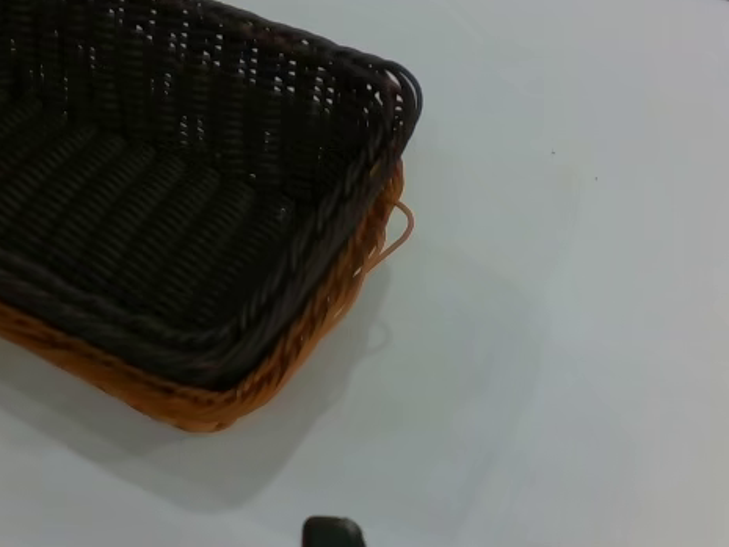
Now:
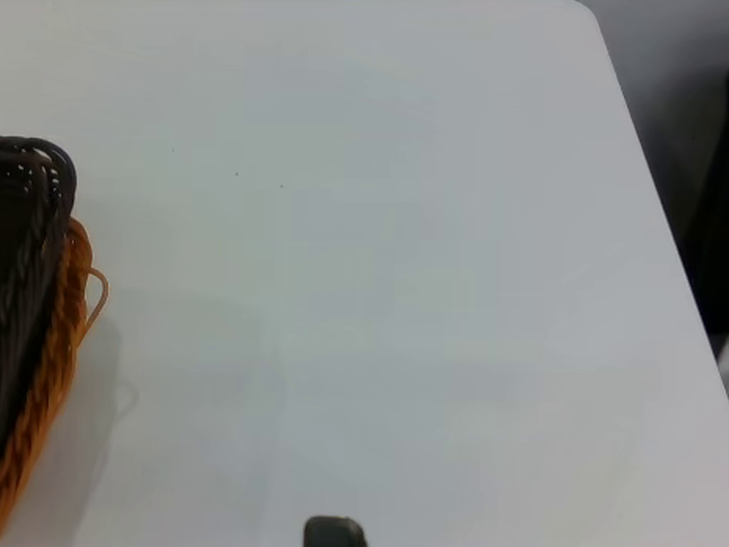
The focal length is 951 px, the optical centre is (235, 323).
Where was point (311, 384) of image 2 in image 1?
[572, 386]
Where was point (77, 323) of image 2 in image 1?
[372, 252]
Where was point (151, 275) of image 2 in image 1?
[441, 226]
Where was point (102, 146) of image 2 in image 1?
[430, 85]
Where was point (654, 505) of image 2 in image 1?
out of view
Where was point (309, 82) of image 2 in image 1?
[665, 78]
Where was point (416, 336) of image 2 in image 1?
[700, 374]
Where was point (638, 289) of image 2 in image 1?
out of view
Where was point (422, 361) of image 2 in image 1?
[699, 402]
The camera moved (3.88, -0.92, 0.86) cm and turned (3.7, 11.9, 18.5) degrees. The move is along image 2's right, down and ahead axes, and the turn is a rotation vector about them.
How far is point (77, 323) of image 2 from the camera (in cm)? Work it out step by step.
Match in image 1: (372, 252)
Lens distortion: small
Without the rotation = (372, 252) rotated by (-3.7, -11.9, -18.5) degrees = (157, 305)
Shift in x = 157 − 77 = 80 px
Pixels from centre = 157 − 235 = -78 px
Depth = (focal length × move right − pixels from centre × move ahead) / shift = (951 × 3.88 − (-78) × 0.86) / 80 = (3689.88 − (-67.08)) / 80 = 3756.96 / 80 = 47.0 cm
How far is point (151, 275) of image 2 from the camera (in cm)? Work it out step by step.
Match in image 1: (441, 226)
Lens distortion: small
Without the rotation = (441, 226) rotated by (-3.7, -11.9, -18.5) degrees = (213, 261)
Shift in x = 213 − 151 = 62 px
Pixels from centre = 213 − 235 = -22 px
Depth = (focal length × move right − pixels from centre × move ahead) / shift = (951 × 3.88 − (-22) × 0.86) / 62 = (3689.88 − (-18.92)) / 62 = 3708.8 / 62 = 59.8 cm
